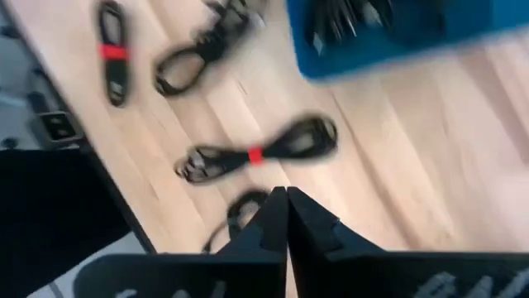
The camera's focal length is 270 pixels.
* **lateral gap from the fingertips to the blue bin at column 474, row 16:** Right 18 cm
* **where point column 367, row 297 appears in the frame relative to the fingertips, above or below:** Below
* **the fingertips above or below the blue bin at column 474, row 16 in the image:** Below
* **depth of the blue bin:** 24 cm
